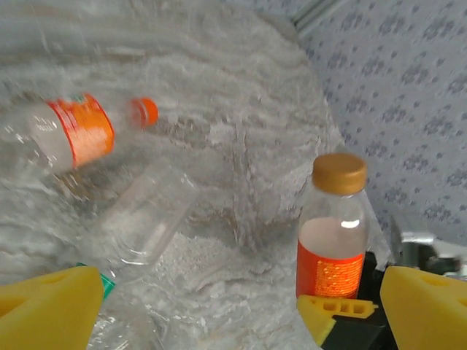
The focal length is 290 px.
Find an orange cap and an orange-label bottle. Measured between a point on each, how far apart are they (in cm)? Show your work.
Orange cap: at (147, 109), depth ≈ 30.2 cm
Orange-label bottle: at (88, 129), depth ≈ 23.6 cm
Offset in the image plane ≈ 4.3 cm
Depth offset = 30.2 − 23.6 = 6.6 cm
Straight-line distance = √(offset in the image plane² + depth offset²) = √(4.3² + 6.6²) = 7.9 cm
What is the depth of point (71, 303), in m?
0.078
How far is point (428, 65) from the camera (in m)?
0.561
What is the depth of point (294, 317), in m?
0.389
